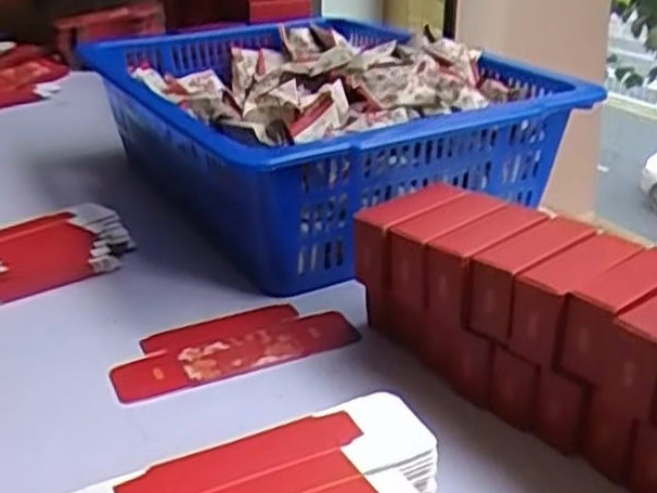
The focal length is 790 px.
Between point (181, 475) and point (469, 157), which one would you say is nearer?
point (181, 475)

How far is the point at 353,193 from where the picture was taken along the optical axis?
2.053 feet

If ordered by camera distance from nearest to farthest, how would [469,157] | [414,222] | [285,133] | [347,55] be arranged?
[414,222] → [285,133] → [469,157] → [347,55]

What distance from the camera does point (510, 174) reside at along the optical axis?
2.343 feet

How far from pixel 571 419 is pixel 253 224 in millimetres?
290

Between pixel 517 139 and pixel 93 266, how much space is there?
380 mm

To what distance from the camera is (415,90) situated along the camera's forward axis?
2.166 feet

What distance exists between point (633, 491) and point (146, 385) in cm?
30.2

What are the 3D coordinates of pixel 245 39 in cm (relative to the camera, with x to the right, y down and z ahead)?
(-9.7, -24.2, 92.7)

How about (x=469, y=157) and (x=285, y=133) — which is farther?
(x=469, y=157)

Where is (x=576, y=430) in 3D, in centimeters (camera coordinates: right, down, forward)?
(14.6, 10.8, 46.1)

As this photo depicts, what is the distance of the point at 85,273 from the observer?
0.627 meters

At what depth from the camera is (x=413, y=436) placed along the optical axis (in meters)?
0.386

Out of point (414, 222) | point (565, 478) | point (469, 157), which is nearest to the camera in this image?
point (565, 478)

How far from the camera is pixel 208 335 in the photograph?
0.561 m

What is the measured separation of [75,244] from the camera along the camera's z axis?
0.628 metres

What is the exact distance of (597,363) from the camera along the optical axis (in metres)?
0.433

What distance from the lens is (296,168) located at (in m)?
0.577

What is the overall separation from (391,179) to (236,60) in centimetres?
36.0

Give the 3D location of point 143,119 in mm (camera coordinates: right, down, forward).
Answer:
(-174, -120, 749)

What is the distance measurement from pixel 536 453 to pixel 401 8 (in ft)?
5.528

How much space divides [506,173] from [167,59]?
16.52 inches

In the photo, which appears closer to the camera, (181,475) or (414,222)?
(181,475)
